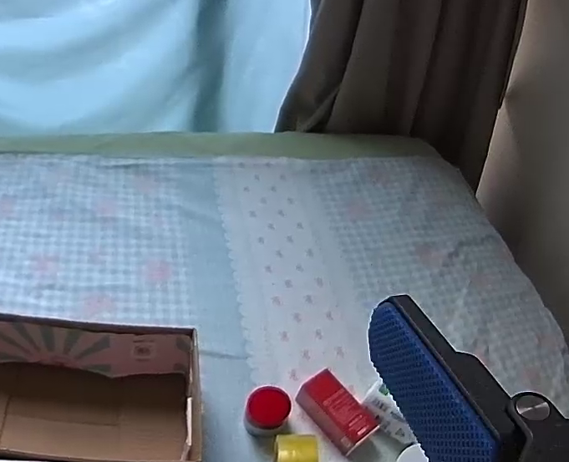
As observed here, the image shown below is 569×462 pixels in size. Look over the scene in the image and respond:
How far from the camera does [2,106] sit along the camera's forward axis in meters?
1.07

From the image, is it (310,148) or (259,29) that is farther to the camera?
(259,29)

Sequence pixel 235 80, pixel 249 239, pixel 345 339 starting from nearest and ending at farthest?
pixel 345 339 → pixel 249 239 → pixel 235 80

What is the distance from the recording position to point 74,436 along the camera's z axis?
53.2cm

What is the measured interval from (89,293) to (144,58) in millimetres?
627

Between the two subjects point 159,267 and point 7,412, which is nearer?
point 7,412

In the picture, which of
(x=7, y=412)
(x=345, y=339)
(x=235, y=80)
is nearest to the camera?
(x=7, y=412)

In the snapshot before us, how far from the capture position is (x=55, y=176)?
2.752 feet

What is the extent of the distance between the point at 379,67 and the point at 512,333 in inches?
22.42

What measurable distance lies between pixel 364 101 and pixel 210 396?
27.27 inches

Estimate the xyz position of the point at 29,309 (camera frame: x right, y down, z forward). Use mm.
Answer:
(-341, 117, 642)

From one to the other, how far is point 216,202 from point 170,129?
443 millimetres

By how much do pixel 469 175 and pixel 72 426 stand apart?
1000mm

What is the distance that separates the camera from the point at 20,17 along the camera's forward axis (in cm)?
94.2

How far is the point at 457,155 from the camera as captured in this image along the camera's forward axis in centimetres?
116.0

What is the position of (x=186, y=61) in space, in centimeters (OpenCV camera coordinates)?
(-21.6, -38.6, 111.7)

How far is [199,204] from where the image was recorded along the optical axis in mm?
854

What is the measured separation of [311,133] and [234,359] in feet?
1.93

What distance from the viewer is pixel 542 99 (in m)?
0.96

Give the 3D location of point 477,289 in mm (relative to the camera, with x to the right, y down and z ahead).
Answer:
(319, 102, 803)

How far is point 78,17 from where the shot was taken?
38.60 inches

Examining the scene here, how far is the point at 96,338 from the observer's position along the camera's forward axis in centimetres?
55.0

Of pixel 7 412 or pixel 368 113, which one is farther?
pixel 368 113
